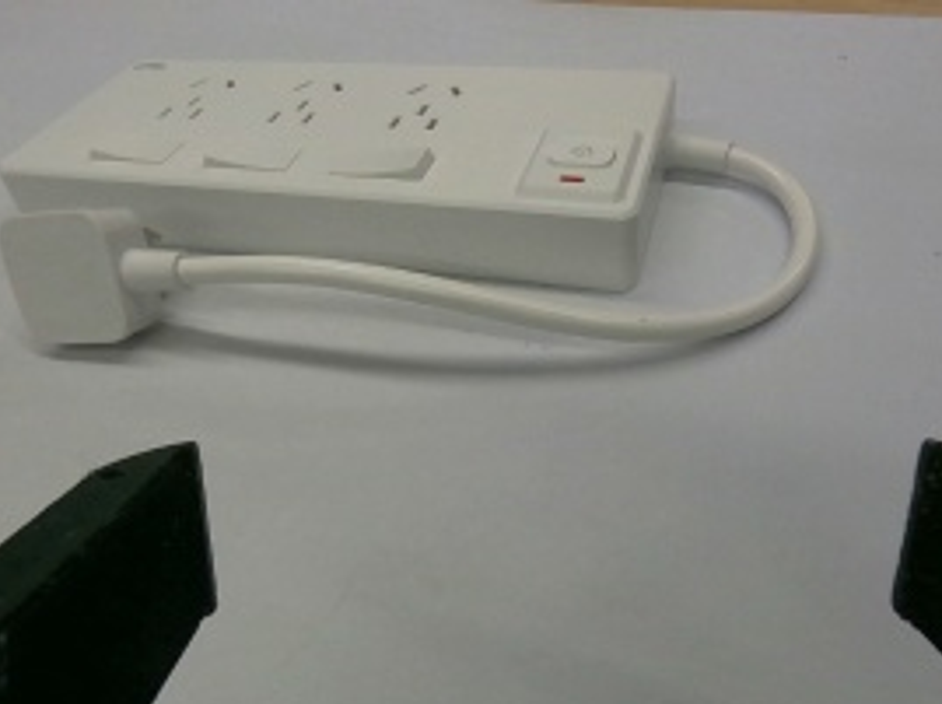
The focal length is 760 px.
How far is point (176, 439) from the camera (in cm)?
18.9
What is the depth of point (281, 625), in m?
0.150
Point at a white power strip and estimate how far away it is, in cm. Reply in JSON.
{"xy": [383, 173], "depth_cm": 21.8}
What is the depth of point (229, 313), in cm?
22.2
